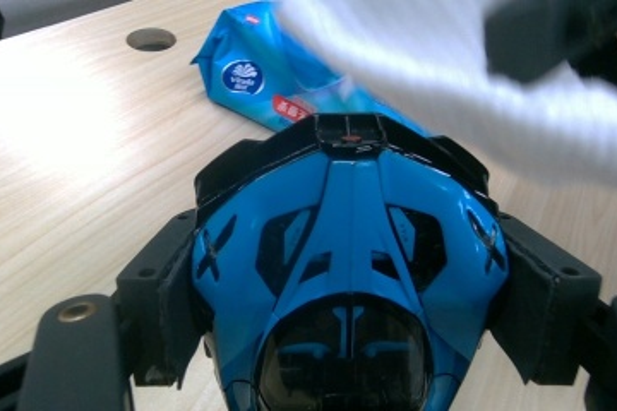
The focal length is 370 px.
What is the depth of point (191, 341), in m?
0.078
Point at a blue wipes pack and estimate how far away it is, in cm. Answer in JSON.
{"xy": [266, 79], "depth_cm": 30.1}
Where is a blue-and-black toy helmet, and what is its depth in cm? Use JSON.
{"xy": [350, 262], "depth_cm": 7.0}
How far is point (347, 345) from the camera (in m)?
0.073
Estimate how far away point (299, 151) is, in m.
0.071
